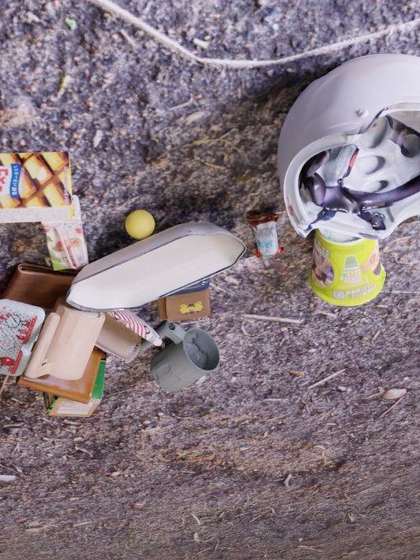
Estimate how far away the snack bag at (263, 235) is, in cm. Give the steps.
Opposite edges: (261, 213), (265, 257)
True size ≈ 6.4 cm
Size in the image = sqrt((265 - 261)^2 + (257 - 213)^2) = 44 px
Focal length ≈ 760 px
Distance = focal length * true size / size in the image = 760 * 6.4 / 44 = 110.5 cm
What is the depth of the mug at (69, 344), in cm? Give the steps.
Opposite edges: (63, 298), (32, 378)
True size ≈ 12.9 cm
Size in the image = sqrt((63 - 32)^2 + (378 - 298)^2) = 86 px
Distance = focal length * true size / size in the image = 760 * 12.9 / 86 = 114.0 cm
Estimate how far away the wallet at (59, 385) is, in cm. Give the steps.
Opposite edges: (18, 383), (102, 353)
True size ≈ 15.0 cm
Size in the image = sqrt((102 - 18)^2 + (383 - 353)^2) = 89 px
Distance = focal length * true size / size in the image = 760 * 15.0 / 89 = 128.1 cm
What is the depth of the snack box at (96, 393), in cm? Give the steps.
Opposite edges: (46, 411), (106, 369)
True size ≈ 13.0 cm
Size in the image = sqrt((106 - 46)^2 + (411 - 369)^2) = 73 px
Distance = focal length * true size / size in the image = 760 * 13.0 / 73 = 135.3 cm
